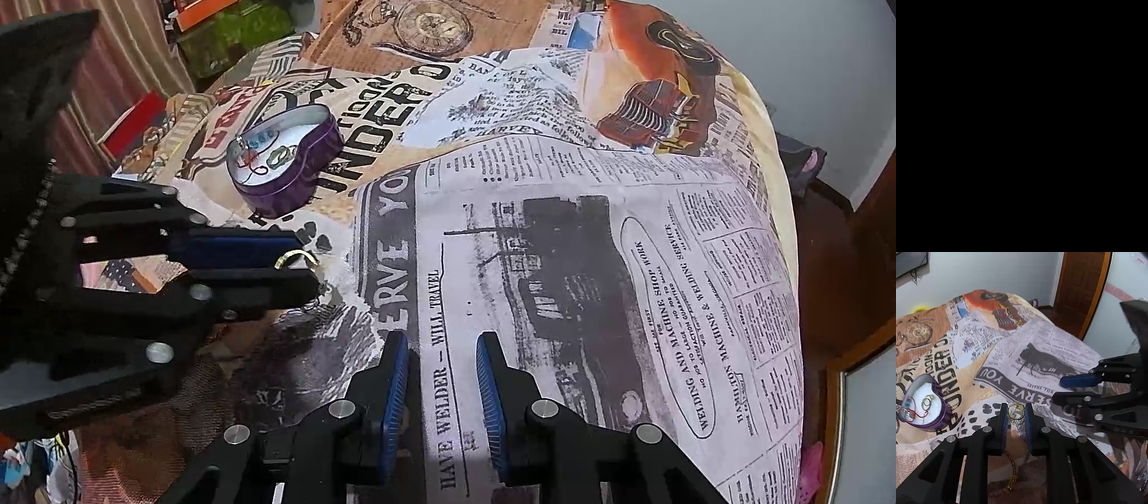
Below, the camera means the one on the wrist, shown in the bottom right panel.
[INFO] the gold pendant at <1017, 411> camera distance (mm): 135
[INFO] lens-to-purple heart-shaped tin at <930, 425> distance (mm): 128
[INFO] the wooden door at <1079, 290> vs the printed bed cover at <1036, 353> depth delta (mm): 1061
[INFO] sensor-to-surface at <1079, 300> distance (mm): 1398
[INFO] 3D distance between the purple heart-shaped tin at <930, 425> and the wooden door at <1079, 290> (mm): 2093
